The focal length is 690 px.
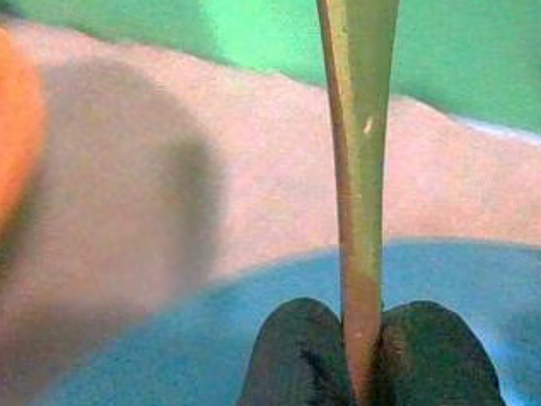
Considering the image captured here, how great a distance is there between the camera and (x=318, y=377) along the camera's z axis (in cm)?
7.3

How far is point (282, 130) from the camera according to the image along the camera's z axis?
233 mm

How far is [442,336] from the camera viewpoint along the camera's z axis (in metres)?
0.080

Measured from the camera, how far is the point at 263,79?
25.6cm

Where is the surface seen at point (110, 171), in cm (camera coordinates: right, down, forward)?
(-5.6, -1.1, 24.8)

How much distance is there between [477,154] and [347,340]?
4.67 inches

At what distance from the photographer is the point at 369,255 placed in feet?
0.285

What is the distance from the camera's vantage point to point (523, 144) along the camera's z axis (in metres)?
0.186

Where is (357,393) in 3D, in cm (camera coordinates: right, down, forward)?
(1.1, 2.4, 8.5)

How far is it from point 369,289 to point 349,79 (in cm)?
2.6

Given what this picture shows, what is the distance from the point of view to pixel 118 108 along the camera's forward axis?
269 millimetres

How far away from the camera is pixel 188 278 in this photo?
0.671 feet

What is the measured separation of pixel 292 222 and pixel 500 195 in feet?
0.195

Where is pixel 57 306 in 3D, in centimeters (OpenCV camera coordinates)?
(-6.5, 3.2, 21.4)

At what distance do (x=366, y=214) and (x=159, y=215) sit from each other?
149 millimetres

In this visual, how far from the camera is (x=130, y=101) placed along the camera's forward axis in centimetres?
26.9

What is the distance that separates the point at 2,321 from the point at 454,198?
14.2 cm
